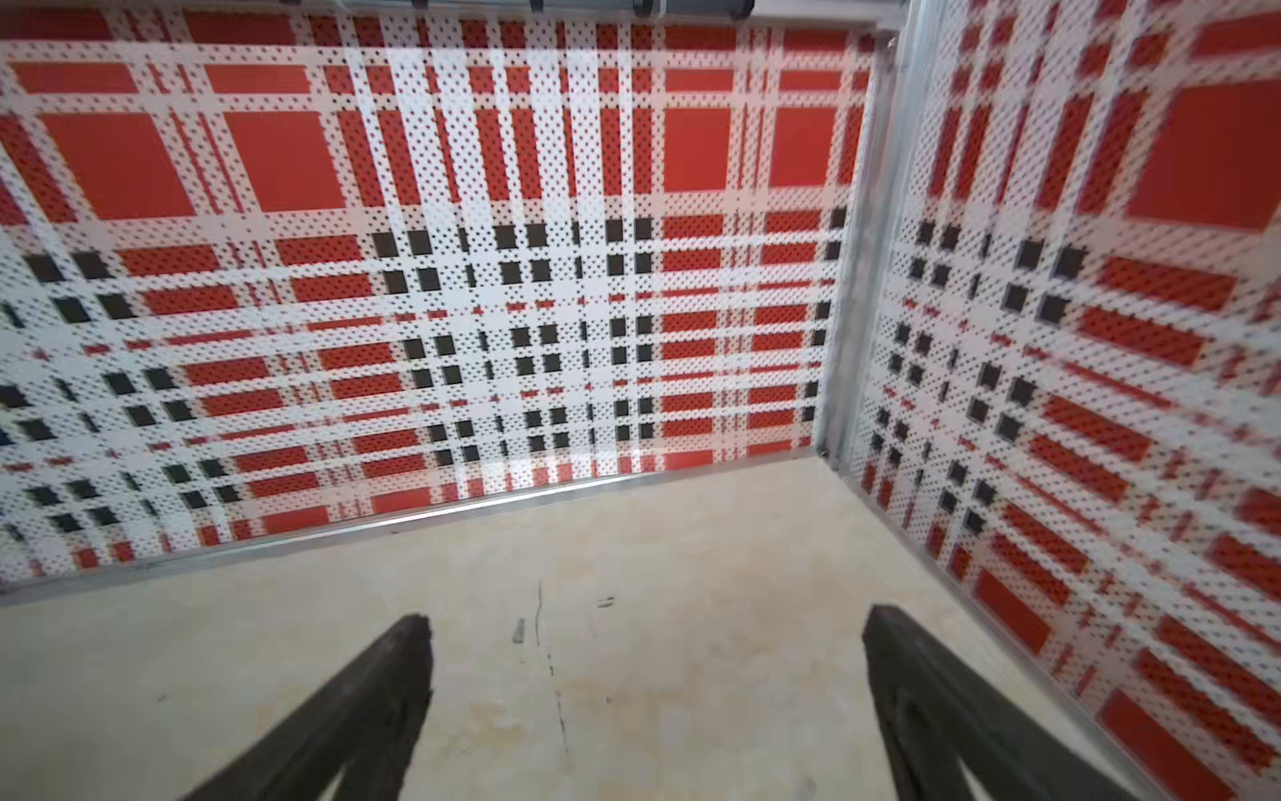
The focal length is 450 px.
the red segment at (x=282, y=145) depth (from camera) (mm)	373
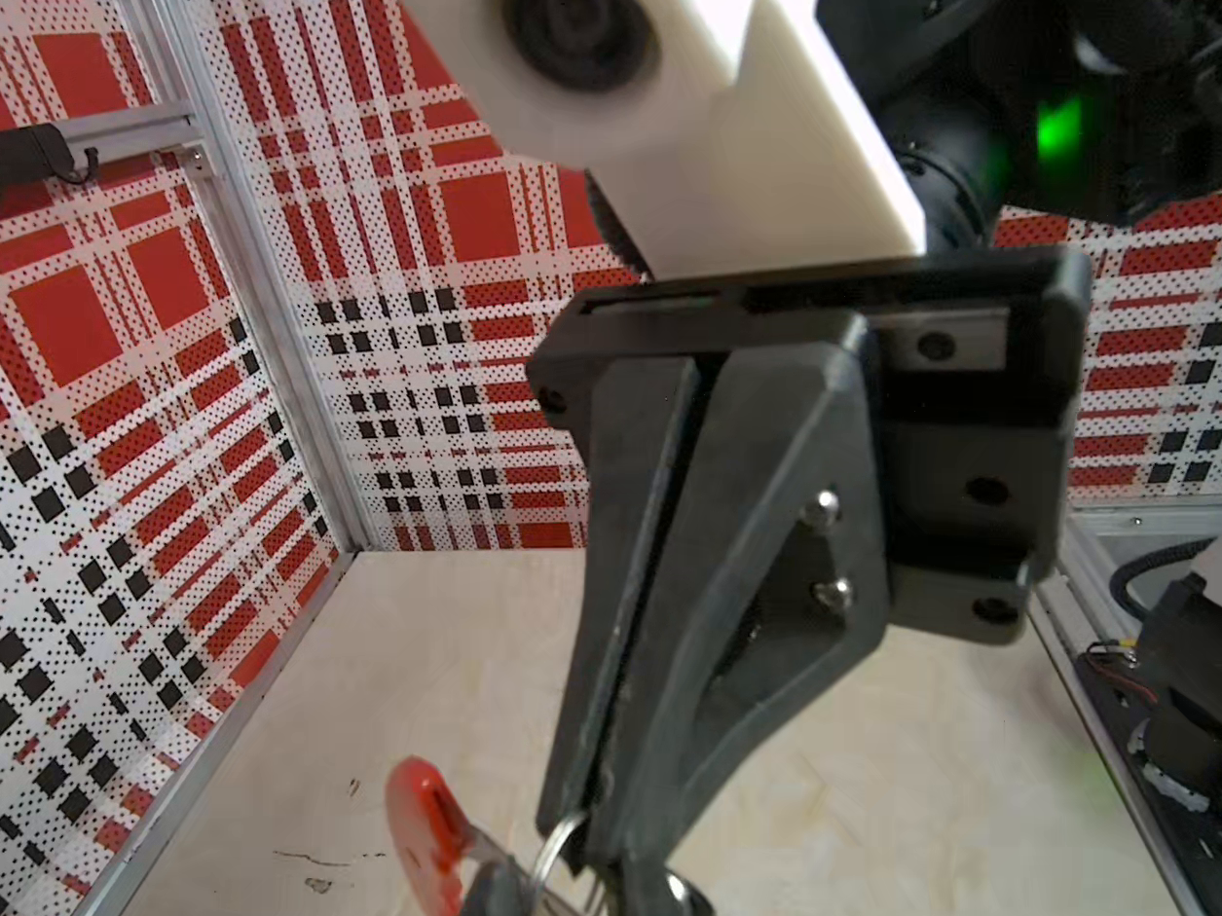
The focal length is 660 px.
the red segment at (x=62, y=314) depth (from camera) (mm)	512
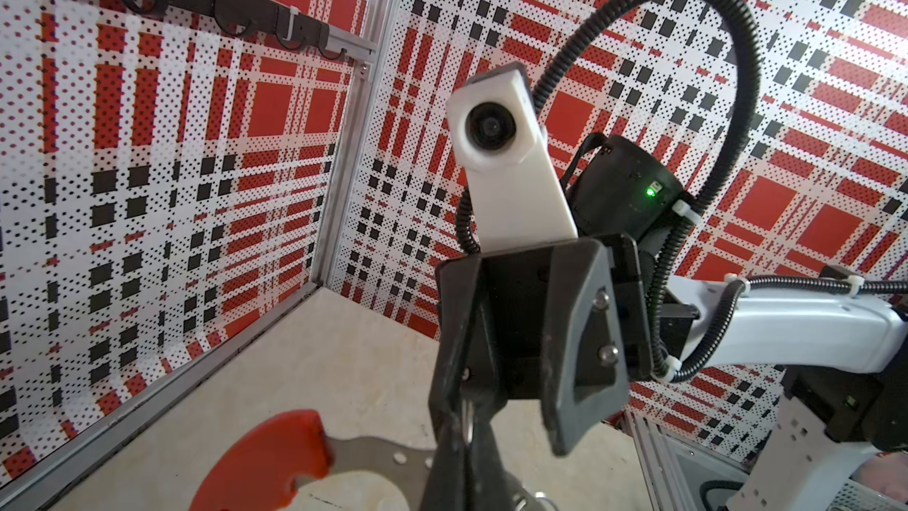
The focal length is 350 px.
the red segment at (x=829, y=232) depth (from camera) (mm)	596
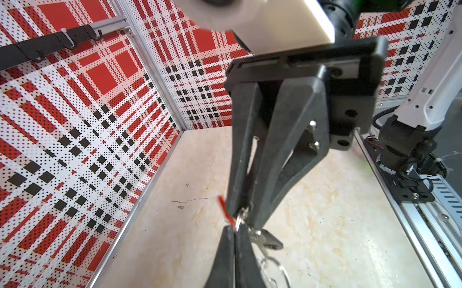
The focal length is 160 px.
the red segment at (x=100, y=75) depth (from camera) (mm)	498
